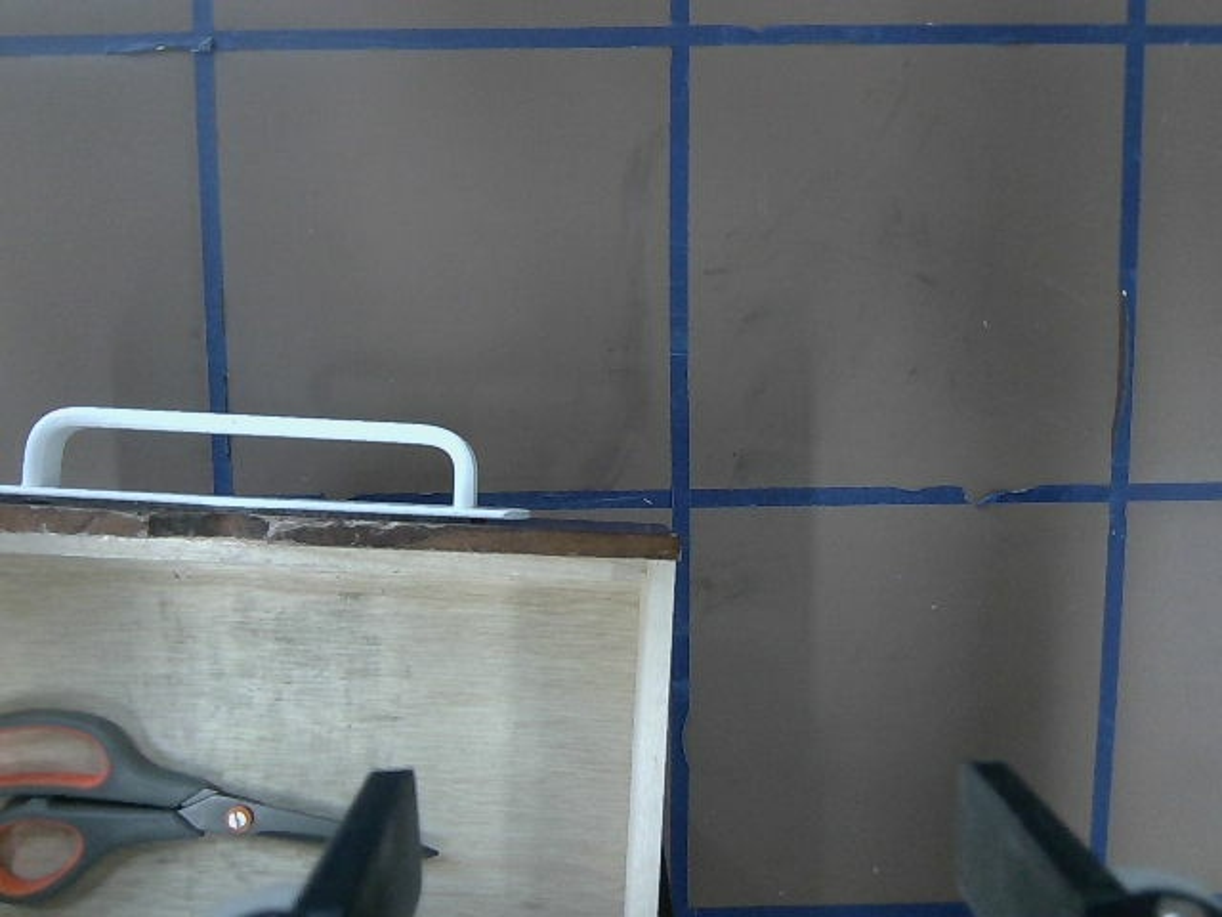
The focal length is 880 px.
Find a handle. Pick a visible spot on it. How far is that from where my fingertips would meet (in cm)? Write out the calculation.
Where the fingertips would meet: pixel (681, 784), depth ≈ 16.0 cm
Handle: pixel (58, 753), depth ≈ 34.2 cm
Forward = object depth - fingertip depth = 34.2 - 16.0 = 18.2 cm
Right of the fingertips ≈ -23.0 cm
Down from the fingertips ≈ 5.7 cm
Straight-line distance = sqrt(forward^2 + right^2 + down^2) = sqrt(18.2^2 + (-23.0)^2 + 5.7^2) = 29.9 cm
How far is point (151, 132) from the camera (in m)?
0.457
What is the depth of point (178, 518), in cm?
30.4
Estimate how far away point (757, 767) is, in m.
0.493
